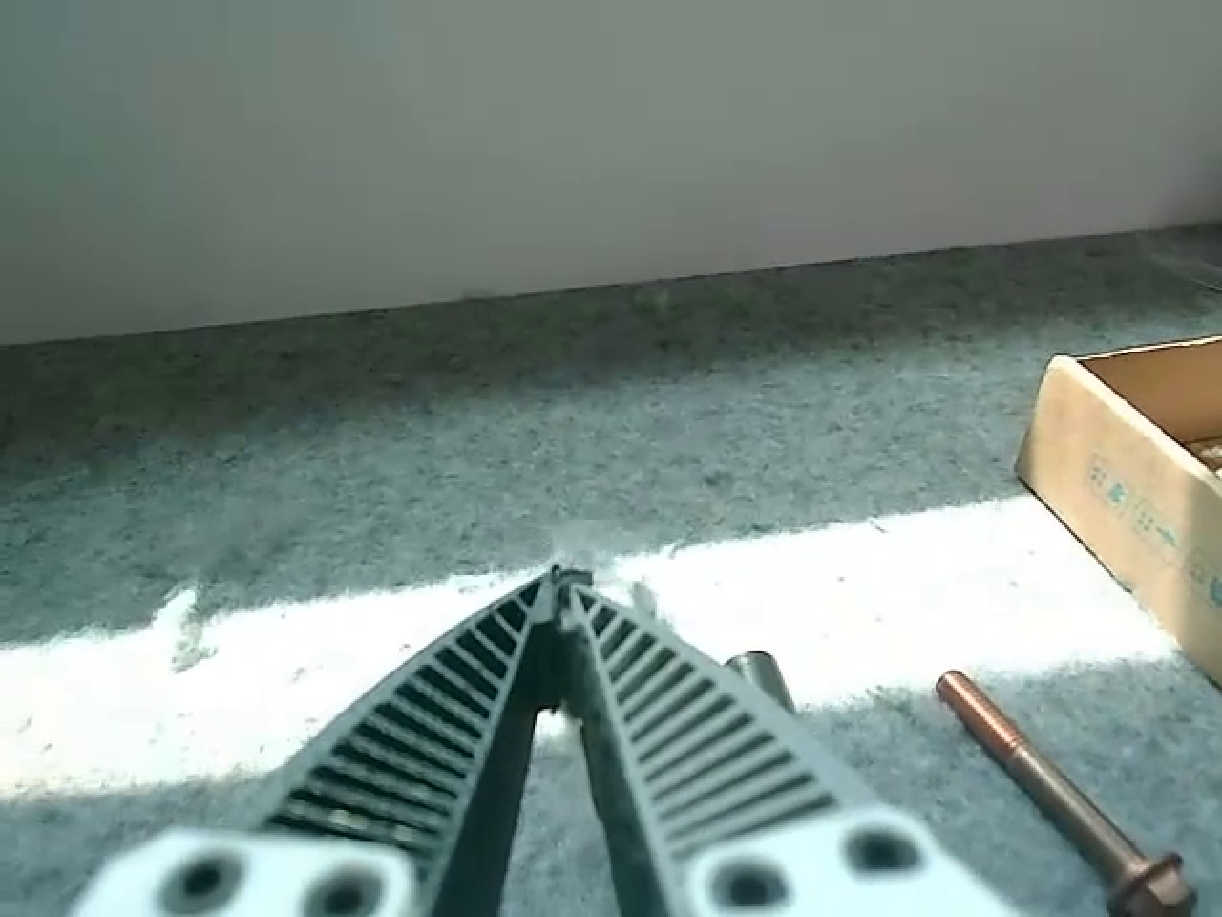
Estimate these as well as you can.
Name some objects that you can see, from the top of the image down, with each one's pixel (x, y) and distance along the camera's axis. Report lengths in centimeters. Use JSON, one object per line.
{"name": "cardboard box", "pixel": [1123, 447], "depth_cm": 26.8}
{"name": "metal cylinder", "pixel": [760, 669], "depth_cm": 23.7}
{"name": "rusty metal bolt", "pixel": [1140, 885], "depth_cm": 18.9}

